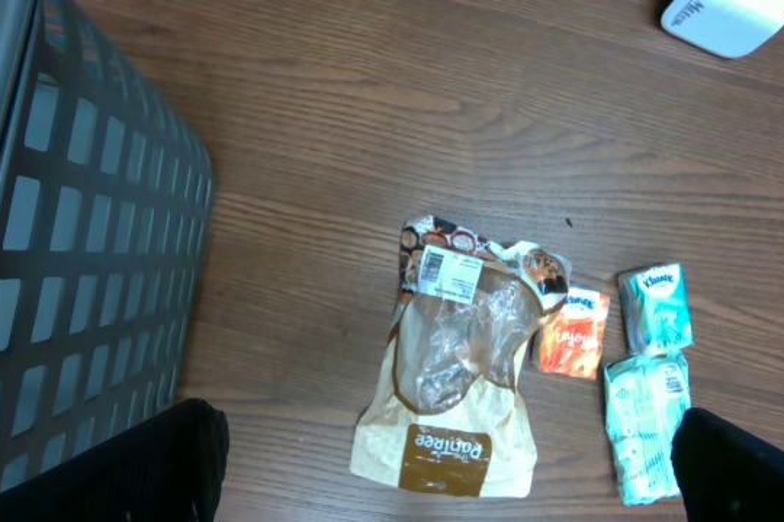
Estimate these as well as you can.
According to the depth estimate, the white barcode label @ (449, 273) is thirty-eight centimetres from the camera.
